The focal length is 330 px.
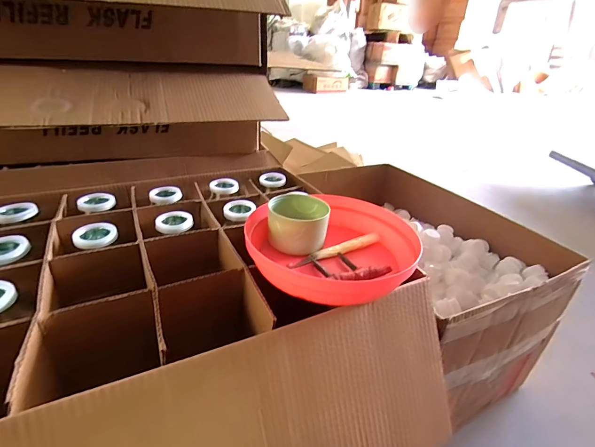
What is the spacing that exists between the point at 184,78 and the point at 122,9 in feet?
0.493

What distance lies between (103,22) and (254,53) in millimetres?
290

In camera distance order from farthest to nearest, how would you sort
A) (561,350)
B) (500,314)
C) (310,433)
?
1. (561,350)
2. (500,314)
3. (310,433)

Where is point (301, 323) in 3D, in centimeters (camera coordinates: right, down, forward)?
(0.4, 10.7, 35.9)

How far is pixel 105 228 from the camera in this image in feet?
1.699

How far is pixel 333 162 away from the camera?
7.341 feet

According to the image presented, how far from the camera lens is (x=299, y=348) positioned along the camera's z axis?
355 millimetres

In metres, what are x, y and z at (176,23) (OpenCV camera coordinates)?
(-0.242, -0.400, 0.672)

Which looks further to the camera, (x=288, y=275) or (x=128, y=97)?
(x=128, y=97)

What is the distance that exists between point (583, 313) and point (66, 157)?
186.0 centimetres

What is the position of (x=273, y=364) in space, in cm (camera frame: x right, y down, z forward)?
(-2.4, 14.4, 34.2)

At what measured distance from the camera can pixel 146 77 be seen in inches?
26.26

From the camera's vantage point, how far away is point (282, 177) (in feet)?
2.461

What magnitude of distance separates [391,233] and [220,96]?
0.433 metres

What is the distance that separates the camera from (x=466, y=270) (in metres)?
0.798

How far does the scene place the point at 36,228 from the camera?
1.658 ft

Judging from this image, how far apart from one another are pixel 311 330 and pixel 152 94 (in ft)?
1.749

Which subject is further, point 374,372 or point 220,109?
point 220,109

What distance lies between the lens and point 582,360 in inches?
48.60

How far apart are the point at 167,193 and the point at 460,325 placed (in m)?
0.571

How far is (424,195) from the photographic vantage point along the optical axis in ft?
3.505

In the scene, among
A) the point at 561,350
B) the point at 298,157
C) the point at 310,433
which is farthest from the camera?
the point at 298,157

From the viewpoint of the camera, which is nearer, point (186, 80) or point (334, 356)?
point (334, 356)
